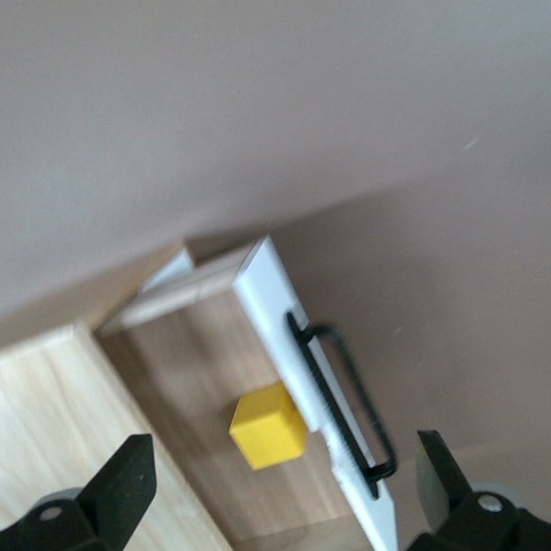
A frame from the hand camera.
The gap from the gripper tips to the yellow block is around 22.8 cm.
The gap from the gripper tips to the handle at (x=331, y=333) is around 20.5 cm.
